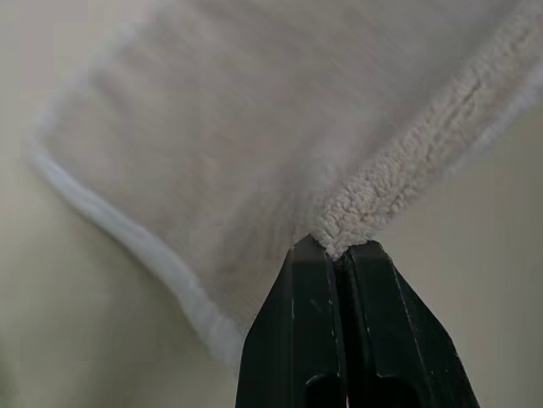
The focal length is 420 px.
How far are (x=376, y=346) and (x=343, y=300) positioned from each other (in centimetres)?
1.5

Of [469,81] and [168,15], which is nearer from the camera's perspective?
[469,81]

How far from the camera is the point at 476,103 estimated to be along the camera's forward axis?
8.1 cm

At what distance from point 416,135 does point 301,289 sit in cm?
3.9

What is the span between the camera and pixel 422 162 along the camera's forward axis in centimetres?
8.2

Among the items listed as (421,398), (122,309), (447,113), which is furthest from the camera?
(122,309)

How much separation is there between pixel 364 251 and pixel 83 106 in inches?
7.03

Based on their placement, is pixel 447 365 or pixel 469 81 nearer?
pixel 447 365

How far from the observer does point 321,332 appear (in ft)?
0.207

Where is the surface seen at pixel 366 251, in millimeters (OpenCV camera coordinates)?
(18, 9, 78)

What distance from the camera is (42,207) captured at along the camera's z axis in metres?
0.198

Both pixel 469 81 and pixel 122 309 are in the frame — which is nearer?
pixel 469 81

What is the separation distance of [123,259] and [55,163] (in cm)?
6.4

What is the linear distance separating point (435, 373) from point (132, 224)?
14.1 cm

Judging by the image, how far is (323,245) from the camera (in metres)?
0.080

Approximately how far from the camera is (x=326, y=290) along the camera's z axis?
70 millimetres

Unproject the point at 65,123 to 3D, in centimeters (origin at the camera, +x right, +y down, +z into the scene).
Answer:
(-10.0, -3.9, 20.8)

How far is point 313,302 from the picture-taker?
0.223ft

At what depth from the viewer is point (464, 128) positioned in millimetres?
81

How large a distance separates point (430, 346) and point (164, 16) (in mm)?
205

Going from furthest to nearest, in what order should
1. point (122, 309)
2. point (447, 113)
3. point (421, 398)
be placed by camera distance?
1. point (122, 309)
2. point (447, 113)
3. point (421, 398)

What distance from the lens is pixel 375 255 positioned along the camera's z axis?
7.7 cm

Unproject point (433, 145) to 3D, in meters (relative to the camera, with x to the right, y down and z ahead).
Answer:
(0.032, -0.012, 0.082)
